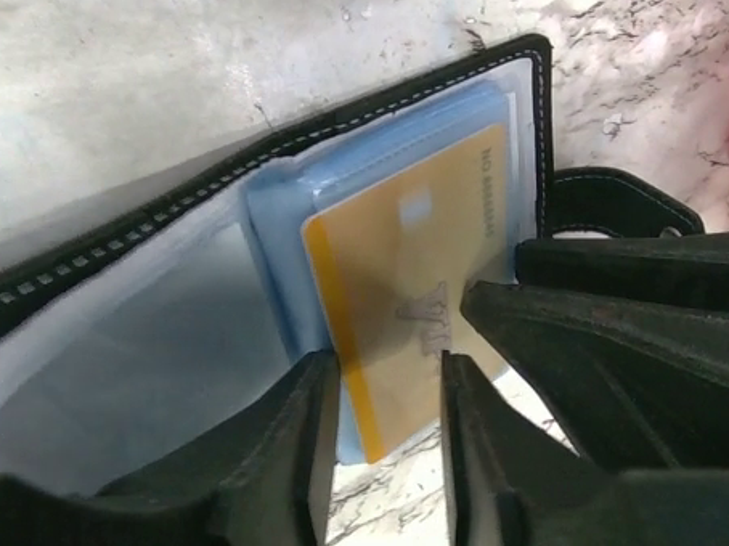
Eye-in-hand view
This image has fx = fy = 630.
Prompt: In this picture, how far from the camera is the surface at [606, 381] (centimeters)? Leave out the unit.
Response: 13.2

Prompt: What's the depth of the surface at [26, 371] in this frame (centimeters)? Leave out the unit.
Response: 12.1

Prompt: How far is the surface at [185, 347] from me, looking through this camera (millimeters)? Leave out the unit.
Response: 138

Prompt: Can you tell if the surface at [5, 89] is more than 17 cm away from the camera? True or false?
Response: False.

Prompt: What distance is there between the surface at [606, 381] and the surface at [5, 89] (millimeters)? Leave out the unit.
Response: 124

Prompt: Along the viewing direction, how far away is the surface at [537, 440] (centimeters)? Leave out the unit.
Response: 8.9

